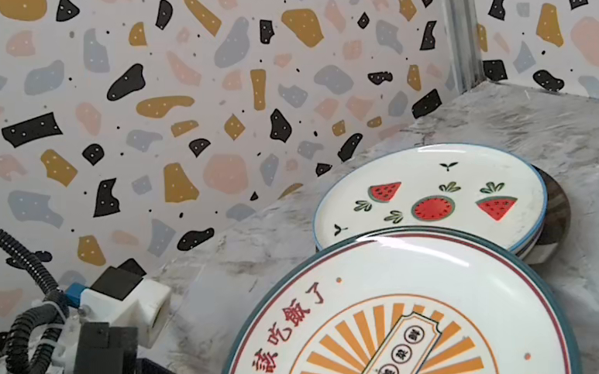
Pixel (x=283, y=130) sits 711mm from the camera.
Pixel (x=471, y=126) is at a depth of 657mm.
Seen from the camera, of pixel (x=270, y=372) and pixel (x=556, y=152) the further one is pixel (x=556, y=152).
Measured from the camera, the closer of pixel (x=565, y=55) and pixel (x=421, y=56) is pixel (x=565, y=55).
